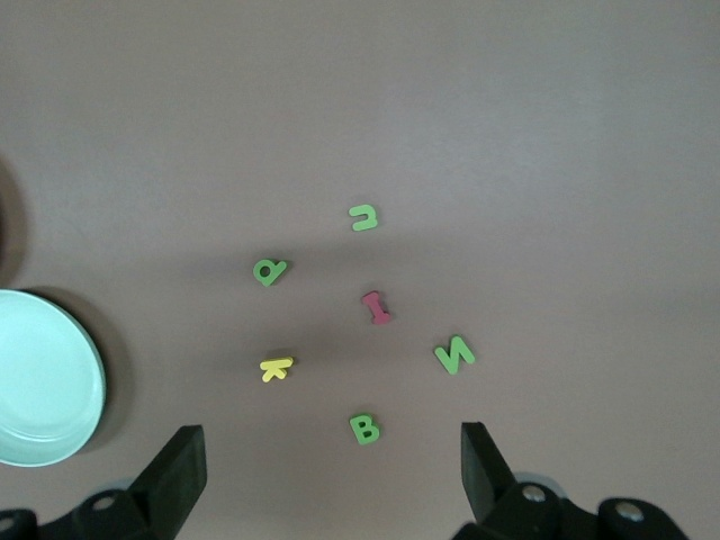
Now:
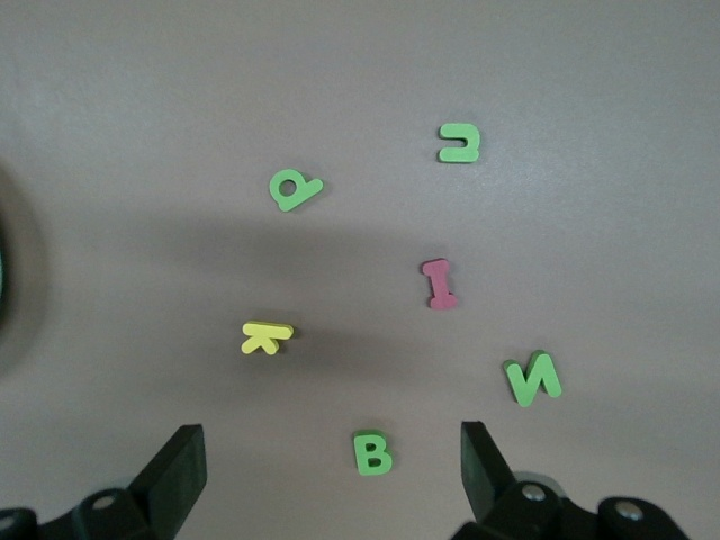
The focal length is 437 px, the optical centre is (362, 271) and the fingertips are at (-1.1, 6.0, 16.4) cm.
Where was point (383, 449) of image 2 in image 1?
[371, 423]
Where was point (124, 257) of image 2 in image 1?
[175, 338]
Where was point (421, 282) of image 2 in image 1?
[364, 309]
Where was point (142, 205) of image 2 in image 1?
[178, 302]
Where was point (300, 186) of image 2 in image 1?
[272, 268]
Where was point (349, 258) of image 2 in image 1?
[315, 305]
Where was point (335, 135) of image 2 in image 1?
[286, 231]
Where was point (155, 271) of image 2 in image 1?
[196, 343]
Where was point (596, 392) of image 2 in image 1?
[499, 353]
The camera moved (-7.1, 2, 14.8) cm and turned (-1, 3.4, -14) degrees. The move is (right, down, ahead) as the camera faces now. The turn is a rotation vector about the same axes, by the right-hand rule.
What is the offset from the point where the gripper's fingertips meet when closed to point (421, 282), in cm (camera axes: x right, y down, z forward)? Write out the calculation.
In image 1: (364, 309)
Lens distortion: small
With the camera's turn undone = (364, 309) rotated by (1, -3.4, 14) degrees = (330, 298)
Disparity in x = 330 - 421 = -91 px
Pixels from centre = 330 - 362 = -32 px
Depth = (focal length * move right - pixels from centre * move ahead) / disparity = (437 * (-7.1) - (-32) * 14.8) / (-91) = (-3102.7 - (-473.6)) / (-91) = -2629.1 / (-91) = 28.9 cm
Right of the camera = (x - centre x) * depth / focal length = (421 - 362) * 28.9 / 437 = 3.9 cm
Down from the camera = (y - centre y) * depth / focal length = (282 - 271) * 28.9 / 437 = 0.7 cm
Offset = (right, down, depth) - fingertips = (3.9, 0.7, 28.9) - (-1.1, 6.0, 16.4) = (5.0, -5.3, 12.5) cm
Between the fingers? no
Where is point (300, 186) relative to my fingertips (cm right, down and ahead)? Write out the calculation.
In image 1: (272, 268)
Lens distortion: small
With the camera's turn undone = (272, 268) rotated by (1, -3.4, 14) degrees = (249, 235)
Disparity in x = 249 - 300 = -51 px
Pixels from centre = 249 - 362 = -113 px
Depth = (focal length * move right - pixels from centre * move ahead) / disparity = (437 * (-7.1) - (-113) * 14.8) / (-51) = (-3102.7 - (-1672.4)) / (-51) = -1430.3 / (-51) = 28.0 cm
Right of the camera = (x - centre x) * depth / focal length = (300 - 362) * 28.0 / 437 = -4.0 cm
Down from the camera = (y - centre y) * depth / focal length = (186 - 271) * 28.0 / 437 = -5.4 cm
Offset = (right, down, depth) - fingertips = (-4.0, -5.4, 28.0) - (-1.1, 6.0, 16.4) = (-2.9, -11.4, 11.6) cm
Between the fingers? no
